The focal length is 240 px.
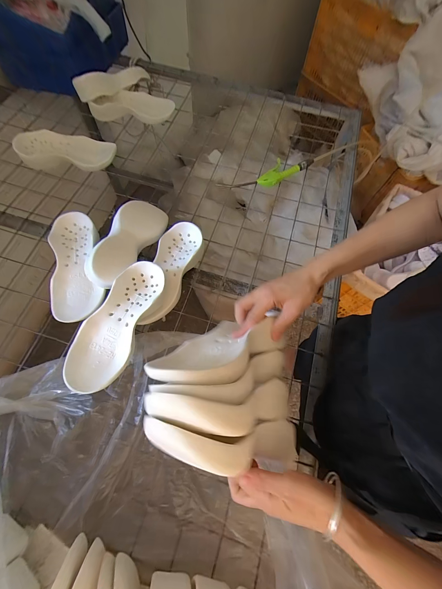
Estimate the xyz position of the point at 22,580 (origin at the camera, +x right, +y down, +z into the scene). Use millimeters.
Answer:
(-265, 382, 325)

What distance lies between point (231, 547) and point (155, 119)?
1.03 m

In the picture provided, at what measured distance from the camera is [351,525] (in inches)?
9.46

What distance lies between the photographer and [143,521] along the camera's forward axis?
398mm

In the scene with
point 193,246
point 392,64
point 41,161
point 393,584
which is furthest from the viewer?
point 392,64

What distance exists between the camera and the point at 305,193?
85.2 cm

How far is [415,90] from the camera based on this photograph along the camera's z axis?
120.0 centimetres

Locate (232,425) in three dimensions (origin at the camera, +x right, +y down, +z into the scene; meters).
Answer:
(0.011, 0.121, 0.225)

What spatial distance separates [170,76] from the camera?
84.5 cm

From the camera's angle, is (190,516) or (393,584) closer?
(393,584)

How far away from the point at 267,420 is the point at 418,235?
32.2 centimetres

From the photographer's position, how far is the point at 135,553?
1.223 ft

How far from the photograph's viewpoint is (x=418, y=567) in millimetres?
218

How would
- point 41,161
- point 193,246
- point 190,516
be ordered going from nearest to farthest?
point 190,516
point 193,246
point 41,161

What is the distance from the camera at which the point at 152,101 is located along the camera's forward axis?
0.74 m

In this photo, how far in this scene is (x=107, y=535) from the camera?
0.38 meters

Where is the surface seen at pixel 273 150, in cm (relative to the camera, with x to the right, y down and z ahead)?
(33.6, -92.2, 155.7)

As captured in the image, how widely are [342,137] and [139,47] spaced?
78.5 centimetres

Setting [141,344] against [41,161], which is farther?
[41,161]

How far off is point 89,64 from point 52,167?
32.6 cm

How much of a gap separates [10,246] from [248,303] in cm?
60.7

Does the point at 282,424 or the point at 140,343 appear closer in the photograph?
the point at 282,424

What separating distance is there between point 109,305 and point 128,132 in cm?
87.0
